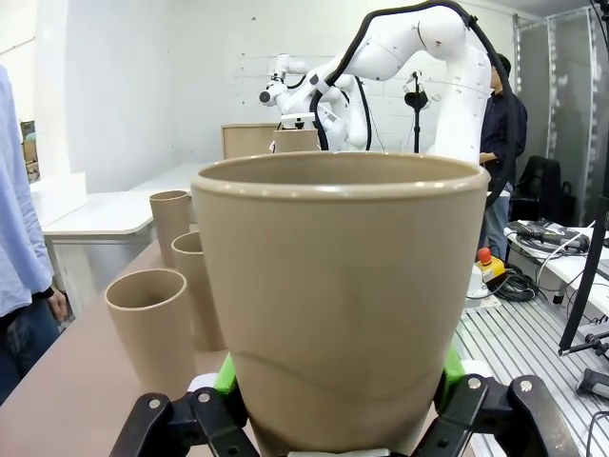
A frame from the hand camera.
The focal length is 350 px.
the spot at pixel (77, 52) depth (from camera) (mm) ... 1491
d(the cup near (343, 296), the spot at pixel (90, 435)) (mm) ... 407
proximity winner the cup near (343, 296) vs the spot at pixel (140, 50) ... cup near (343, 296)
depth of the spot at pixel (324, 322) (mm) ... 68
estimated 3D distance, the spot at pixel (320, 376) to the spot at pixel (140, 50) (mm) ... 2960
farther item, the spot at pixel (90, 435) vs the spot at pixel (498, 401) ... spot at pixel (90, 435)
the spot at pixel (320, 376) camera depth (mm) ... 75
